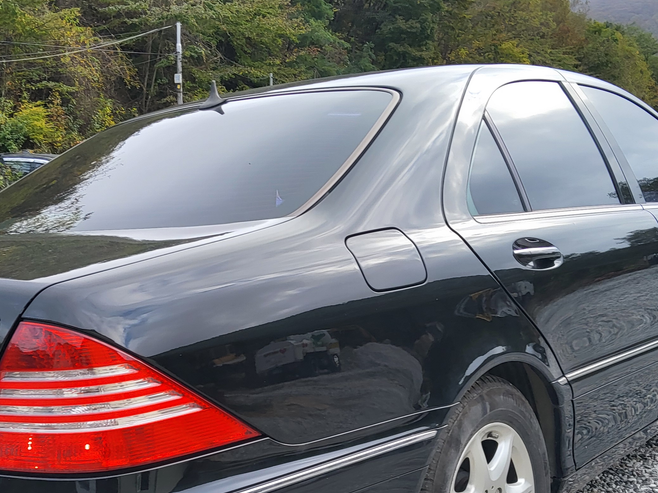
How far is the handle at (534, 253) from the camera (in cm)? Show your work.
Edges: (512, 248), (563, 259)
True size: about 12.5 cm
Apparent size = sqrt((563 - 512)^2 + (259 - 248)^2) = 52 px
Focal length: about 970 px
Depth = focal length * true size / apparent size = 970 * 12.5 / 52 = 233.2 cm
